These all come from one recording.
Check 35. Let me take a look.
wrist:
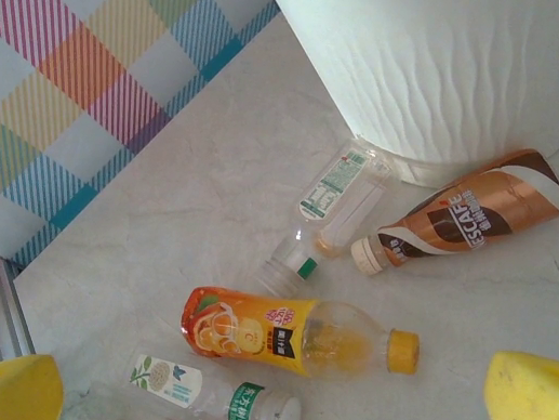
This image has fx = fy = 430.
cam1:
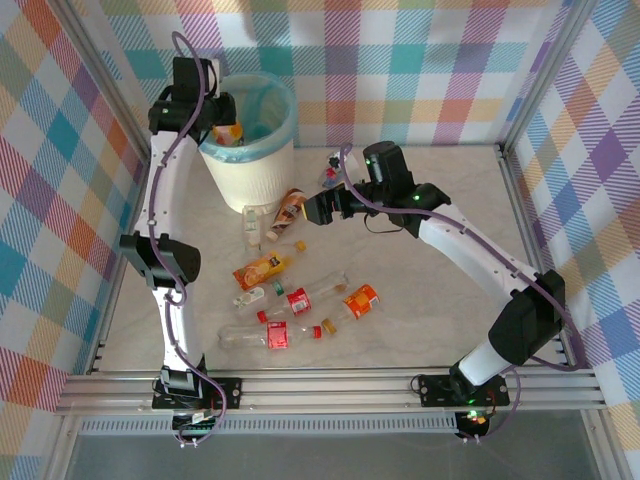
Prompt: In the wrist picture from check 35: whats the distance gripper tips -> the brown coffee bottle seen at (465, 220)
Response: The gap is 276 mm.

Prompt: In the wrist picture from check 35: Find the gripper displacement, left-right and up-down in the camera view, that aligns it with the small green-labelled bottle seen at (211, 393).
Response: I'd say 46 mm to the left and 210 mm down.

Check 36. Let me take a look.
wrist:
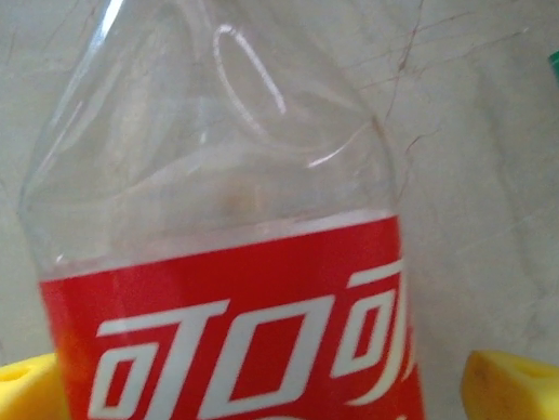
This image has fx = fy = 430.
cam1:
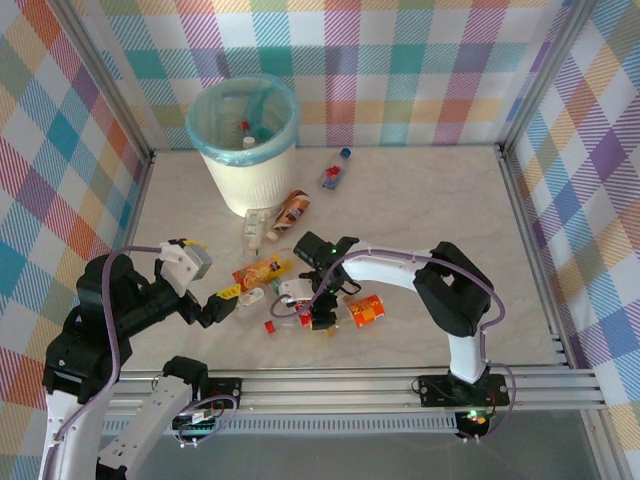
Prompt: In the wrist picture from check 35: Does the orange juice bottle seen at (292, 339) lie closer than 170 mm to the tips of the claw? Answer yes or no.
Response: No

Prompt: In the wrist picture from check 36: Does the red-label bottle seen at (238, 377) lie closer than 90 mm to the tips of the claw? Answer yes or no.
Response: Yes

